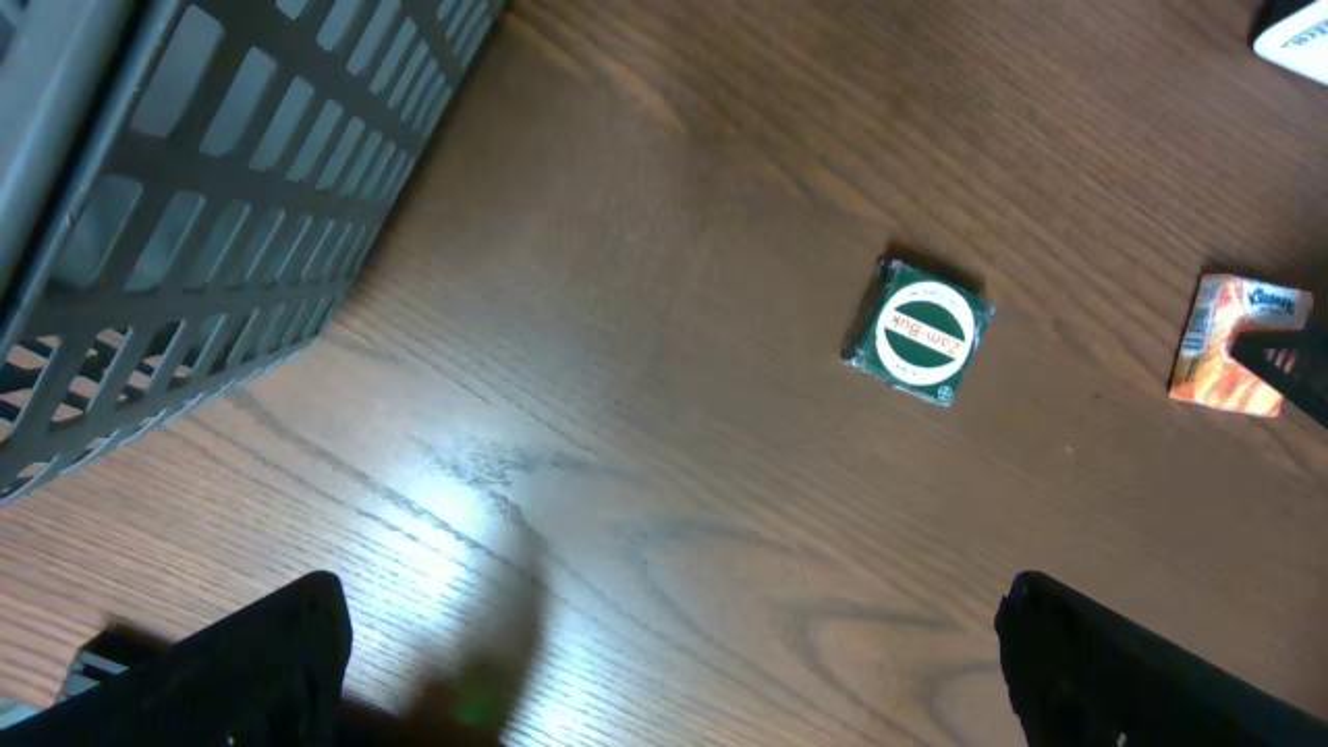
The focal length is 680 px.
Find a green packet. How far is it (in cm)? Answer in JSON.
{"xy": [924, 320], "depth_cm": 36.0}
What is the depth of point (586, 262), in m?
0.369
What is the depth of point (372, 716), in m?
0.390
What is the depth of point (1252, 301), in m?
0.390
